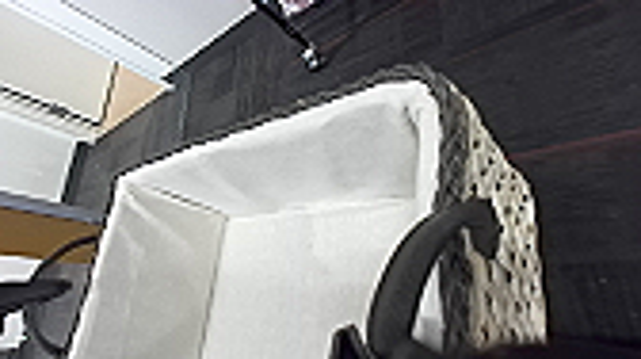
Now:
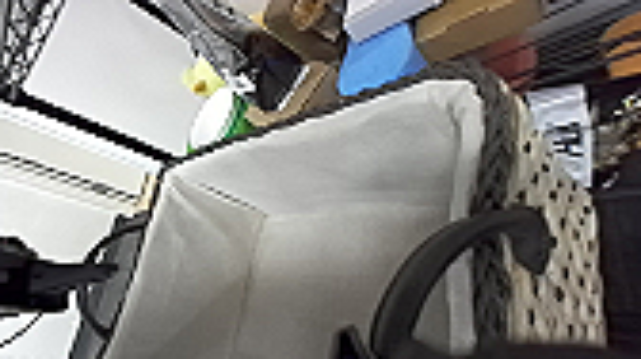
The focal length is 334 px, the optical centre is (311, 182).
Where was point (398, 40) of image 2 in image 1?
out of view
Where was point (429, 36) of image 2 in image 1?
out of view
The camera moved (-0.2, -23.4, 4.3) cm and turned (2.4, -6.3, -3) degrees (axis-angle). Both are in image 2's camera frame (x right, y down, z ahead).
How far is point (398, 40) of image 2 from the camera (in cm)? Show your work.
Match in image 1: out of view, so can't triangulate
Estimated depth ~ 38.0 cm
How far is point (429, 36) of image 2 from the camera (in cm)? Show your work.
Match in image 1: out of view, so can't triangulate
Estimated depth ~ 37.1 cm
